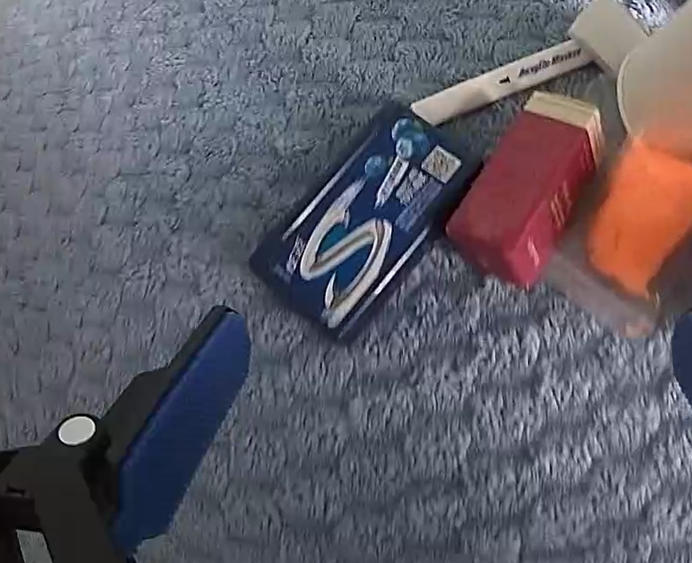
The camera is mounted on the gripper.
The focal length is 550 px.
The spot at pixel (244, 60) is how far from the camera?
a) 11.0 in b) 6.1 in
a)
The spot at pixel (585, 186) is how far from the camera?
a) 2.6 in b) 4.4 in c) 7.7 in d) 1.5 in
c)
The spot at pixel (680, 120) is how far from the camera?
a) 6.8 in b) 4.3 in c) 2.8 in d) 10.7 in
a)
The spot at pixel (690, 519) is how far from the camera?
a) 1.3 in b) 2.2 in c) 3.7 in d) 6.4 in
d)
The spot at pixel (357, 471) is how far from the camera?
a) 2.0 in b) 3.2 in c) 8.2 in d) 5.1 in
c)
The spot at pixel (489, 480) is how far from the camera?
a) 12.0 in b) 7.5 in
b)
